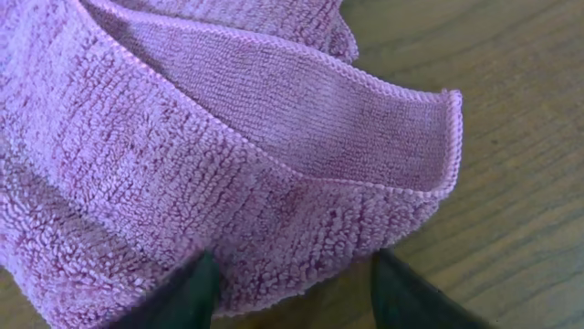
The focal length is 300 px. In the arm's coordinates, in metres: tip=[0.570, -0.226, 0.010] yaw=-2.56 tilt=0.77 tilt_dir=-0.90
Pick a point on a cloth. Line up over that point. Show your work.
Cloth: at (199, 137)
Spot straight below the gripper: (289, 271)
Offset right in the image ≈ -0.030 m
Offset up in the image ≈ 0.044 m
Image right, in the arm's axes = (cos(yaw), sin(yaw)) = (cos(-2.56), sin(-2.56)) = (-0.836, -0.549)
Image up, in the arm's axes = (-sin(yaw), cos(yaw)) = (0.549, -0.836)
Move = offset right × image right + offset up × image up = -0.030 × (-0.836, -0.549) + 0.044 × (0.549, -0.836) = (0.049, -0.020) m
New position = tip + move = (0.570, -0.226) + (0.049, -0.020) = (0.619, -0.246) m
Distance to move = √(0.049² + (-0.020)²) = 0.053 m
Lined up before moving (within 0.02 m)? 0.053 ≥ 0.02, so no
